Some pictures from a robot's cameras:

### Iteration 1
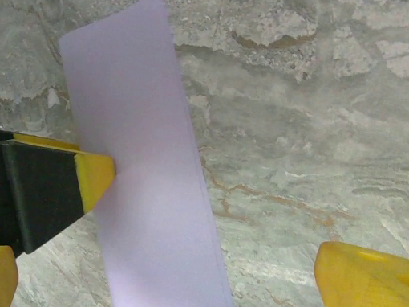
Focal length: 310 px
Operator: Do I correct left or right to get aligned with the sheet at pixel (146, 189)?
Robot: Left!

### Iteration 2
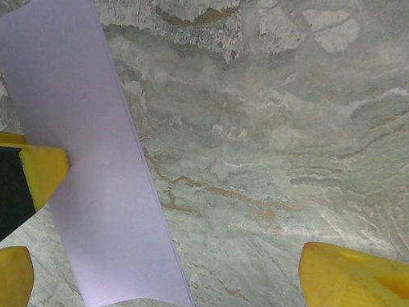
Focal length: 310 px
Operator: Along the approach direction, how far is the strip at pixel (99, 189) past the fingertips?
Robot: Approx. 3.9 in.
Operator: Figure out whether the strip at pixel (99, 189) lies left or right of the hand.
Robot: Left, as far as I can tell.

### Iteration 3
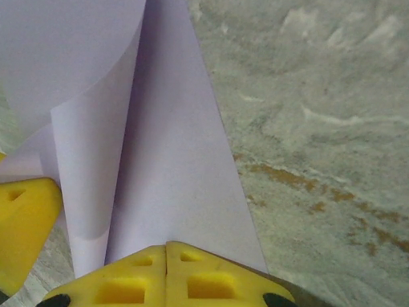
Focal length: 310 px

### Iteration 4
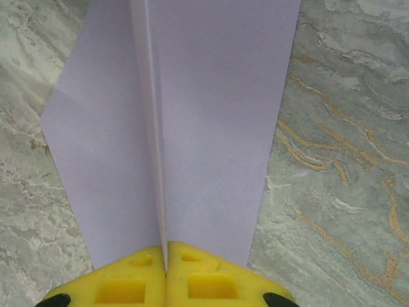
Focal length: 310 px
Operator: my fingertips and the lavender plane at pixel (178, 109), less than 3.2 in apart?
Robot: yes
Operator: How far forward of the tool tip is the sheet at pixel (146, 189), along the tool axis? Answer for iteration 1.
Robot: 4.3 in along the approach axis.
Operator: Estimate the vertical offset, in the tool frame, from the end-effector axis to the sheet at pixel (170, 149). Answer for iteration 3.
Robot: Jog 1.4 in up.
